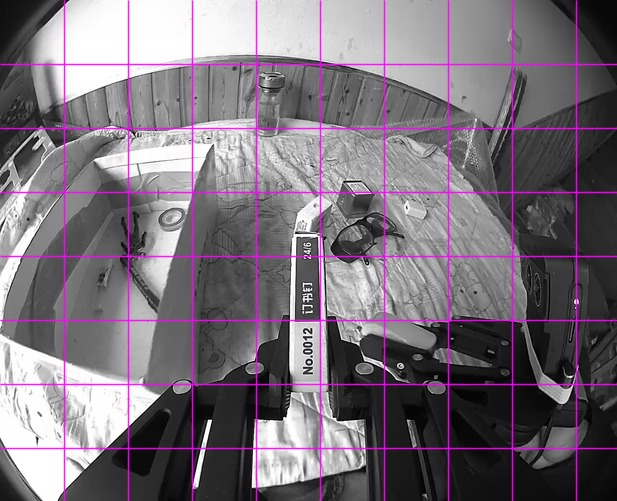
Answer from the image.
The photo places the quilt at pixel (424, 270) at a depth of 14.4 in.
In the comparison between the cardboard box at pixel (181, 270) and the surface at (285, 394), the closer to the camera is the surface at (285, 394).
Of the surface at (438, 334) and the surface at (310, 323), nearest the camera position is the surface at (310, 323).
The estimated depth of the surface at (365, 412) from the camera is 2.6 in.
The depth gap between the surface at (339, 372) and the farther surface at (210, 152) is 7.9 in.
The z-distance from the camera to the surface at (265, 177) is 18.1 in.
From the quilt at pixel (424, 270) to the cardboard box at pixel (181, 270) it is 14.1 in.
